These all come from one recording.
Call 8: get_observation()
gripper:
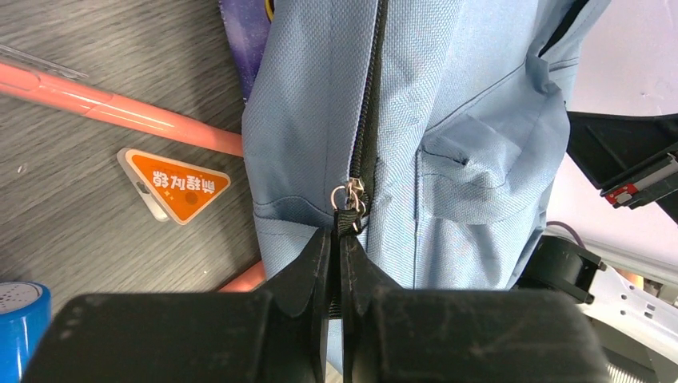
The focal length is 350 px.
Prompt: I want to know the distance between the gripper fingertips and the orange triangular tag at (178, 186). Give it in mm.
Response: About 72 mm.

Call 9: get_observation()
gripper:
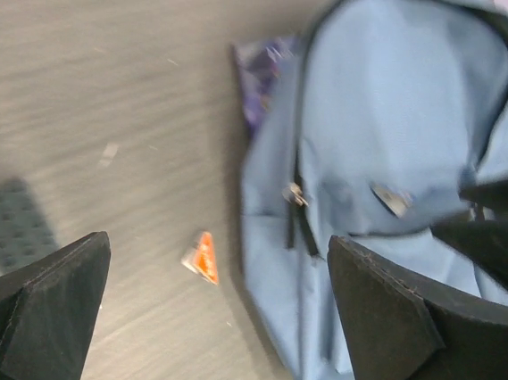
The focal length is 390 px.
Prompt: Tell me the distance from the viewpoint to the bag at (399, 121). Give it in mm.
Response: About 398 mm.

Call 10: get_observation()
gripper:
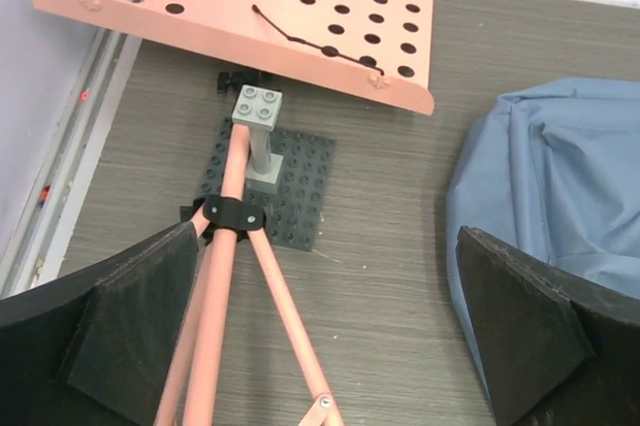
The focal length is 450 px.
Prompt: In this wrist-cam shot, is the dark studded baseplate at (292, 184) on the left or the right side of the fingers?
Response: Left.

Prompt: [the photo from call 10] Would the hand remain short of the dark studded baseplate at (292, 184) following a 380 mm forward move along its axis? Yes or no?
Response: No.

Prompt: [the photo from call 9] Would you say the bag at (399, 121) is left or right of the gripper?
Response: Right.

